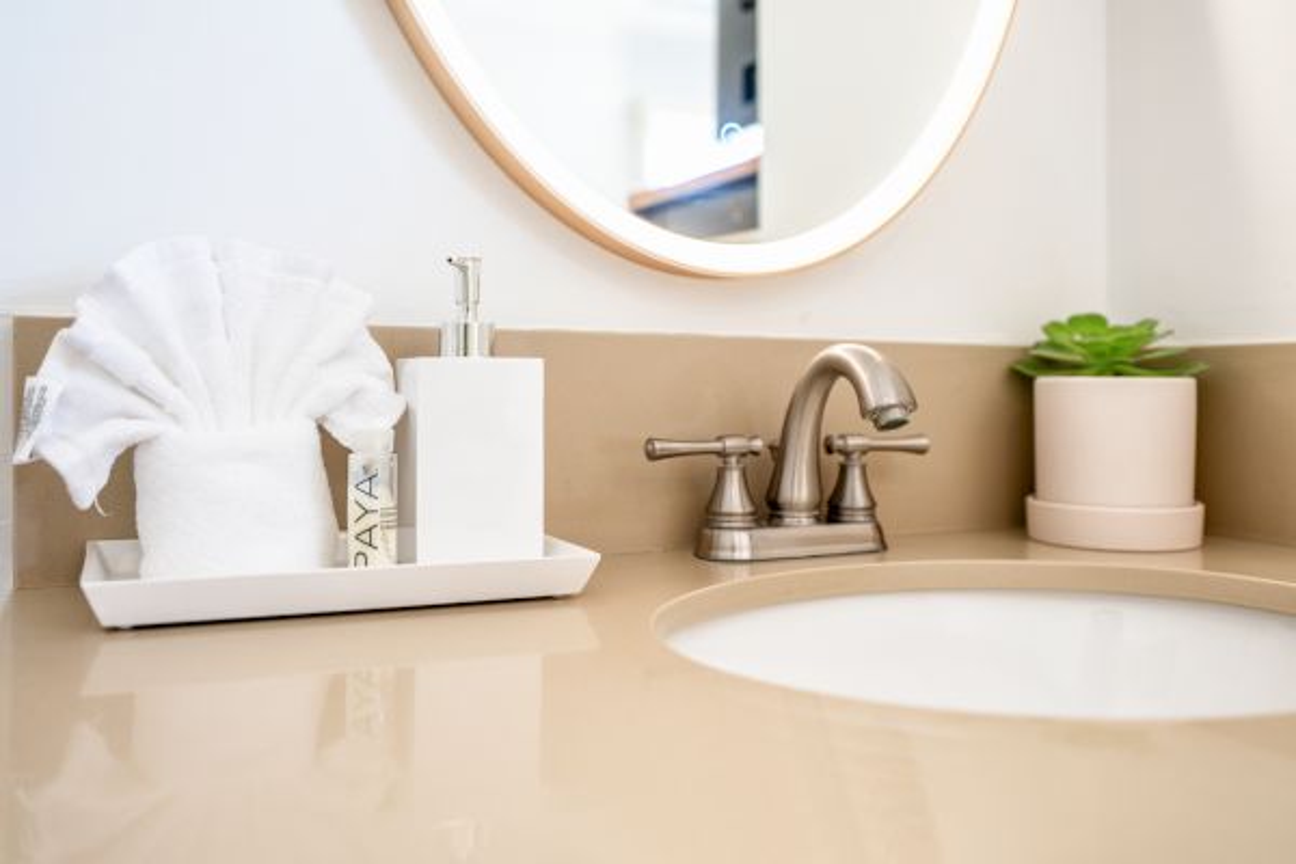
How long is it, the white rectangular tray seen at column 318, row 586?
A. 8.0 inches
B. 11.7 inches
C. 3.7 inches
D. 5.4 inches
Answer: B
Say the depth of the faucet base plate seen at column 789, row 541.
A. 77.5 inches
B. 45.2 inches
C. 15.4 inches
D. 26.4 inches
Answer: B
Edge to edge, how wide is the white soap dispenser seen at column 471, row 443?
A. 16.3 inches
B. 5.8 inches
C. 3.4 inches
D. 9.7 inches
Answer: C
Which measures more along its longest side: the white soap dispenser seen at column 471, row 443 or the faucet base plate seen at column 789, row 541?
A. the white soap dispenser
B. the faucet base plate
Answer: A
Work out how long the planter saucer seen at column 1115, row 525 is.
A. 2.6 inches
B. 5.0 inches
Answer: B
